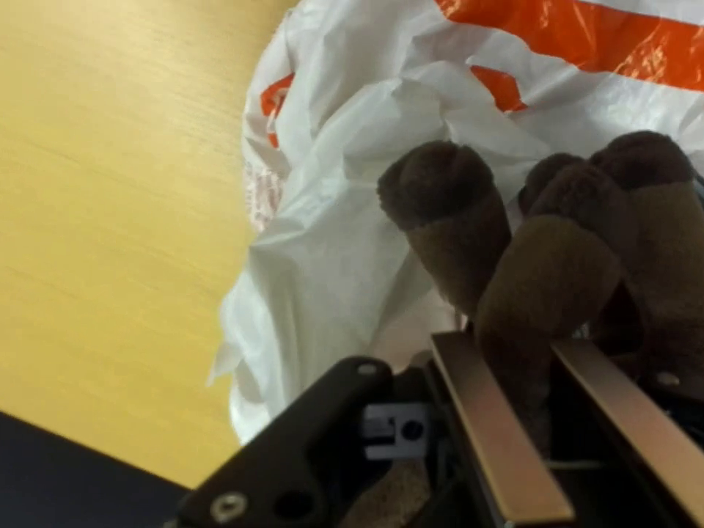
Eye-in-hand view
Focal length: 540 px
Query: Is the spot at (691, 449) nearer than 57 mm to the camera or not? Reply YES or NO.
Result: NO
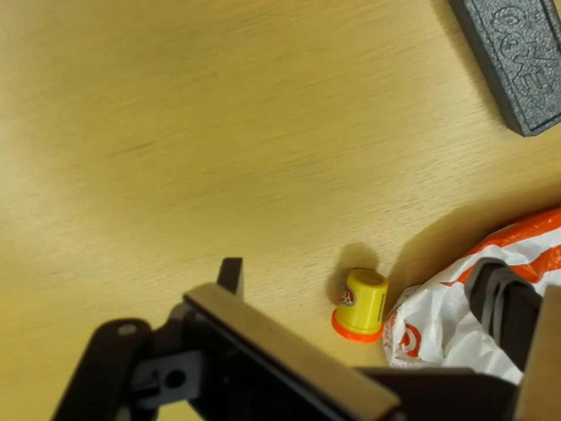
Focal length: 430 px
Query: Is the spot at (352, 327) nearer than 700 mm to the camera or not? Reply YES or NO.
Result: YES
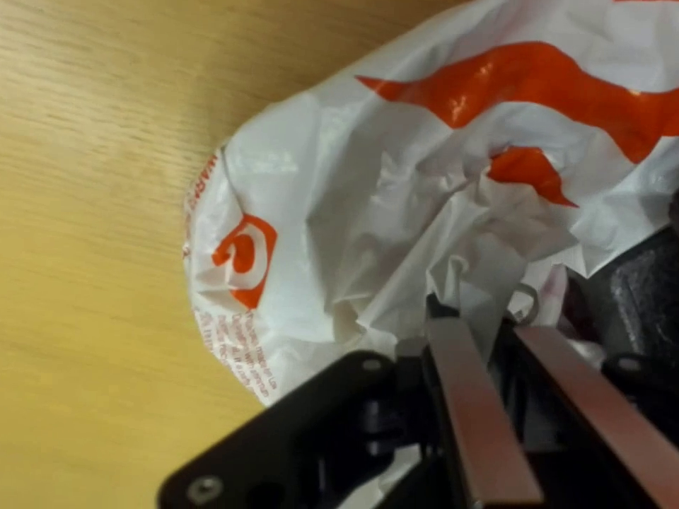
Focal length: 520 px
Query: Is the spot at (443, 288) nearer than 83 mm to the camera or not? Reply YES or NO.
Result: NO
